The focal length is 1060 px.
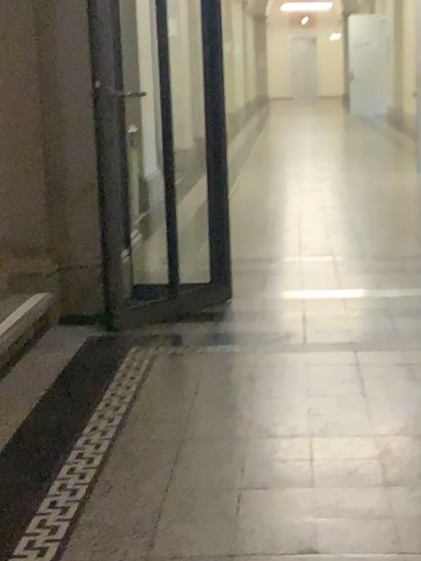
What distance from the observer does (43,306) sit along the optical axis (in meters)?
4.65

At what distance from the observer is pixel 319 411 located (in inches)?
138

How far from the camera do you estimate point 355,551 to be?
97.8 inches

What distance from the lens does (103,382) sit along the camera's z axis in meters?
3.92

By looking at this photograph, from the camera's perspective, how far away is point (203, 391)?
3766 millimetres

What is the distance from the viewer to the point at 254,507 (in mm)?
2780

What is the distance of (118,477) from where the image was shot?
3.03 metres

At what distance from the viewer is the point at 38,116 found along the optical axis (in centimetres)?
483

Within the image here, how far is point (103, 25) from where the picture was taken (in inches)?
175
